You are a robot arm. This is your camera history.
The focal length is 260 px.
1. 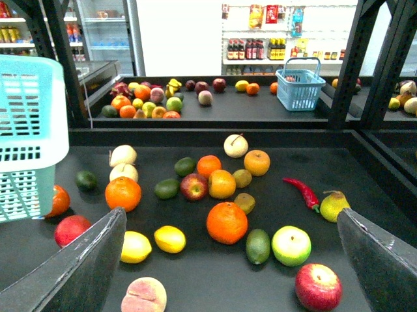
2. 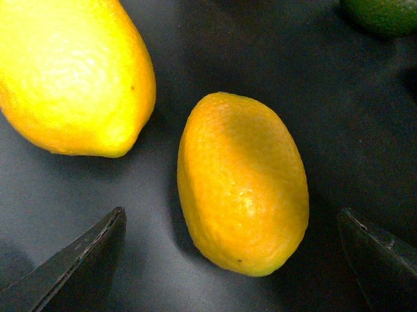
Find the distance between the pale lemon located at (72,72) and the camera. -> Around 87 mm
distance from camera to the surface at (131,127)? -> Around 104 mm
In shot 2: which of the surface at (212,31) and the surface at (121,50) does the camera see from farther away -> The surface at (212,31)
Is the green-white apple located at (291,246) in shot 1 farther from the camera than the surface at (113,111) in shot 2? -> Yep
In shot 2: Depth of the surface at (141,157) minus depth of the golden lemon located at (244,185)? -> Around 45 mm
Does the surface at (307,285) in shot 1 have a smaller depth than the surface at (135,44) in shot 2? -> Nope
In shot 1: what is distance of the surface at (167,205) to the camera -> Around 742 mm
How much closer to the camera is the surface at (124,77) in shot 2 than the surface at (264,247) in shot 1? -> 463 mm
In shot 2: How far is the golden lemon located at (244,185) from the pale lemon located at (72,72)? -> Around 70 mm
